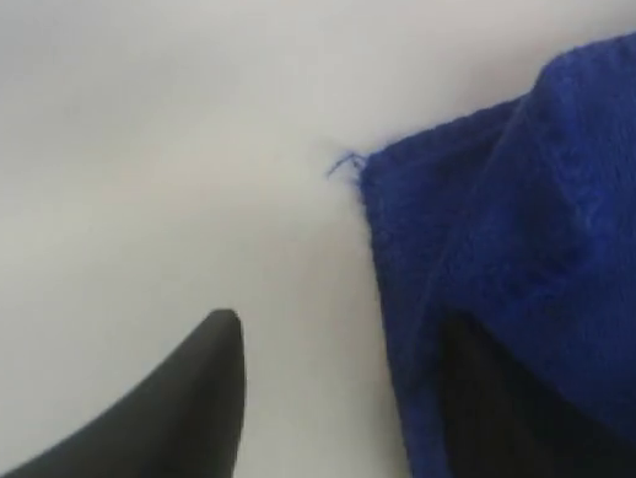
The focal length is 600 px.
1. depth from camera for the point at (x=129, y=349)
Approx. 7.3 inches.
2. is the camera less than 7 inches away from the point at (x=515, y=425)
Yep.
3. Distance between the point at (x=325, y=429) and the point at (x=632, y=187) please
Approx. 3.6 inches.
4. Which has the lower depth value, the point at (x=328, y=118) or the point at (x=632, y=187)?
The point at (x=632, y=187).
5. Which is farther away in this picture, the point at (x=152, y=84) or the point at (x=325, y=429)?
The point at (x=152, y=84).
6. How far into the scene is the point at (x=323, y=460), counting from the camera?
Approx. 6.1 inches.
